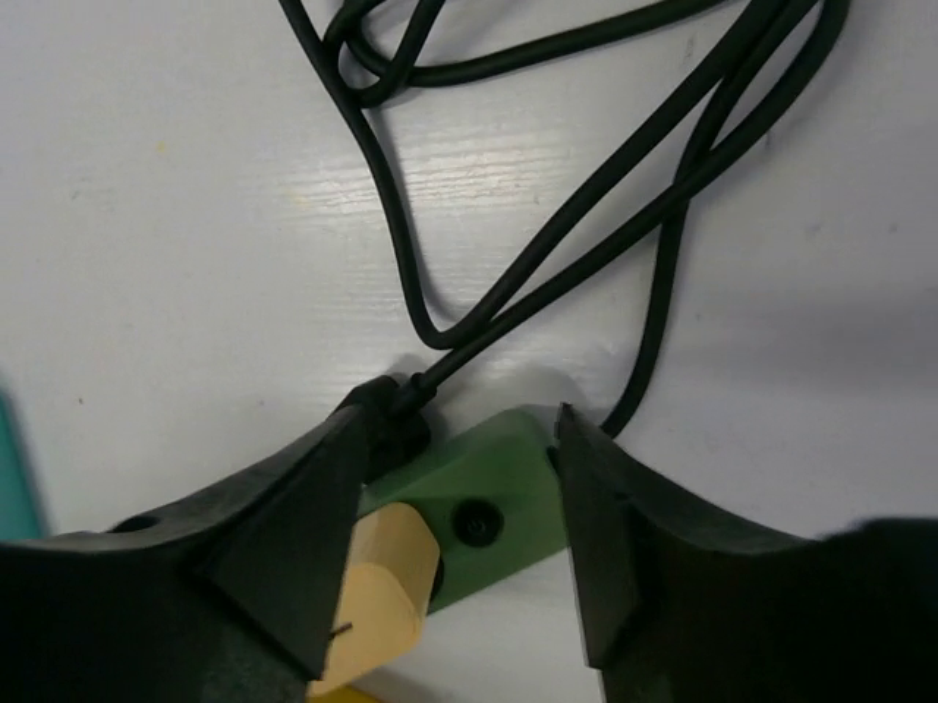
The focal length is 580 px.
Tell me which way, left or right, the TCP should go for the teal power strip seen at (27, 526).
Left
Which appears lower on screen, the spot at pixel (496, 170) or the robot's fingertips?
The robot's fingertips
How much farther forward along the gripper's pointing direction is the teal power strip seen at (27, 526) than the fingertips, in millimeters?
About 54 mm
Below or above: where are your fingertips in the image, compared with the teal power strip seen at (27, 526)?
Above
